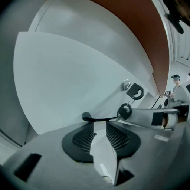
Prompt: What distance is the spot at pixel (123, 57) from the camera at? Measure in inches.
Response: 3.2

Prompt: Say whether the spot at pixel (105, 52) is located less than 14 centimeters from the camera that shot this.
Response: yes

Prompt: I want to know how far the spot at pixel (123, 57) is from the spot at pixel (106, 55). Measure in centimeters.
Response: 3.4

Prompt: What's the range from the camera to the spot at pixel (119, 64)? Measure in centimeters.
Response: 9.1

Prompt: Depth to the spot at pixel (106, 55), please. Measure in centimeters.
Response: 7.3

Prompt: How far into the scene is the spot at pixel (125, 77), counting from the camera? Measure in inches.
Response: 4.6

